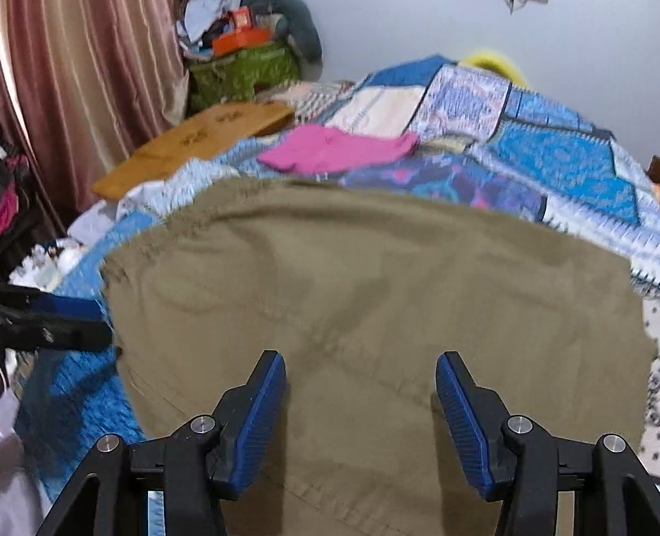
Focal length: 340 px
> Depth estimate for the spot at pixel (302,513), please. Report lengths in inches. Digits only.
3.9
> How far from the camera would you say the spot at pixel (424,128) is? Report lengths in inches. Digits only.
22.7
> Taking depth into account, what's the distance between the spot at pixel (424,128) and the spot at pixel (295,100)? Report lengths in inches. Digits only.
22.9
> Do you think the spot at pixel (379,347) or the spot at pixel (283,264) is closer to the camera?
spot at pixel (379,347)
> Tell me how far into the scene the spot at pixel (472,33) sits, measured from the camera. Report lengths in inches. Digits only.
43.4
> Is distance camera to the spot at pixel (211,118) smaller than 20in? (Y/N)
N
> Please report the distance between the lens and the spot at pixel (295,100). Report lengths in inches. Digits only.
39.1
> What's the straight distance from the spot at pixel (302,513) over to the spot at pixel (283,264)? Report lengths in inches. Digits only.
5.0
